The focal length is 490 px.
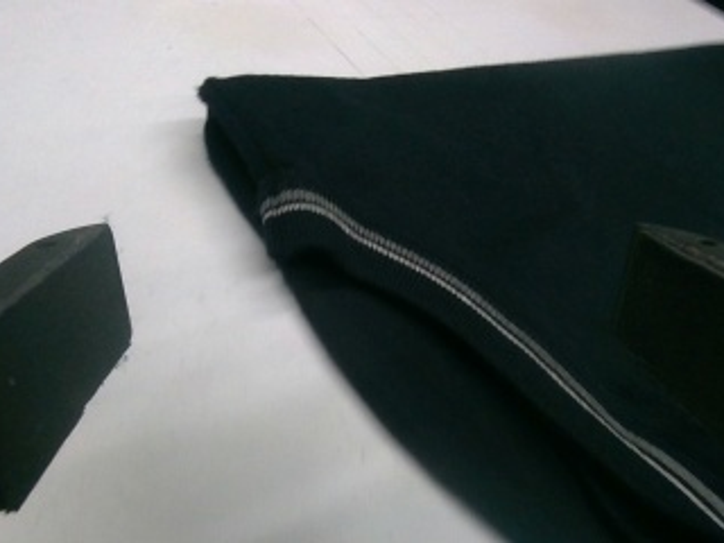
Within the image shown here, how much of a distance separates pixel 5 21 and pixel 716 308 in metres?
0.353

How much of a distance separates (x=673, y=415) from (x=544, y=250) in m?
0.083

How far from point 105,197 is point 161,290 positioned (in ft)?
0.180

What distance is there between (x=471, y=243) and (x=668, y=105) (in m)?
0.249

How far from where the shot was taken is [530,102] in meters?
0.317

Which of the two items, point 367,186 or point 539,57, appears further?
point 539,57

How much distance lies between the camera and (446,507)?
0.151m

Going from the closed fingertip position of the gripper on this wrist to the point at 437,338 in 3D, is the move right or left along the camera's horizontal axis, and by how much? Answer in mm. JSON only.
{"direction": "right", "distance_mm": 27}

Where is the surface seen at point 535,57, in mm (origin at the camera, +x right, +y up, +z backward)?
(138, 171, -397)

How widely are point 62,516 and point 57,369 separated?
0.086 m

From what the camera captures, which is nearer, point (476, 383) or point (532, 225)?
point (476, 383)

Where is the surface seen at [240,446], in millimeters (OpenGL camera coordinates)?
(-37, -54, -149)

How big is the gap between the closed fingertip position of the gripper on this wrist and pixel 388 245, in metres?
0.094

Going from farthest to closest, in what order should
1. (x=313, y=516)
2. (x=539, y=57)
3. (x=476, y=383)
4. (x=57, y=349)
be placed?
(x=539, y=57)
(x=476, y=383)
(x=313, y=516)
(x=57, y=349)

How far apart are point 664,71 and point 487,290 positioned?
31.8cm

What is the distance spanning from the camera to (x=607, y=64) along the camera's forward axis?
1.241 ft

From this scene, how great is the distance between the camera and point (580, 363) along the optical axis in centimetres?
18.6

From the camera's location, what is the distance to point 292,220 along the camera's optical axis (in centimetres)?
18.6

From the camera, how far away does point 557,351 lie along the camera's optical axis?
187mm

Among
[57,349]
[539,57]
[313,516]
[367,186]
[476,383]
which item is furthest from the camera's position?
[539,57]

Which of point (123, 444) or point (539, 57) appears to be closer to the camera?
point (123, 444)

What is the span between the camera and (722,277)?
0.231 ft

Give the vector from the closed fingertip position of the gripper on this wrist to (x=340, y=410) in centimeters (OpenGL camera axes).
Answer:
(-0.8, -5.1, -5.5)

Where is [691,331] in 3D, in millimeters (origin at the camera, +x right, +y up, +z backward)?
(50, -9, -75)

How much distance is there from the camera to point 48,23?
27.8cm

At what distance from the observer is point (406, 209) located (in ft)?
0.722

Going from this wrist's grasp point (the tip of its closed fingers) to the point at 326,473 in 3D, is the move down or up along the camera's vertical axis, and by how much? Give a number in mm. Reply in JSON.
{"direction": "down", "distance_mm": 66}
